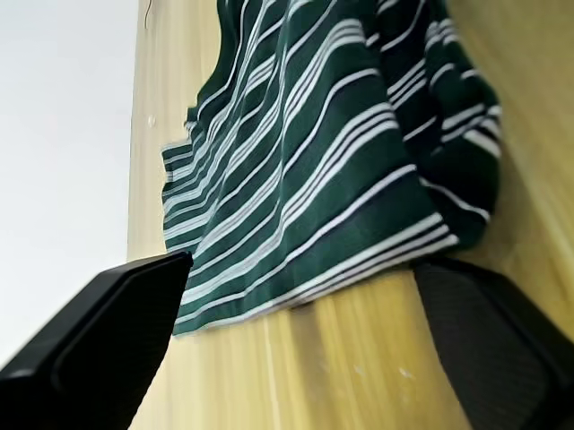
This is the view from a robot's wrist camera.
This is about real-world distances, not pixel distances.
How distant is pixel x=441, y=38 from pixel x=433, y=55?
around 0.2 inches

Report the depth value at pixel x=255, y=83.
around 7.7 inches

Is it pixel x=199, y=359 or pixel x=471, y=124 that's farther from the camera?
pixel x=199, y=359

Estimate the true distance between pixel x=471, y=124 and pixel x=504, y=100.
around 0.4 inches

Guess how far pixel x=433, y=55 is from the lens.
around 3.9 inches

What is the distance between the camera and pixel x=440, y=103?
around 3.8 inches

Now find how far pixel x=440, y=103 is from pixel x=255, y=83.
around 5.6 inches

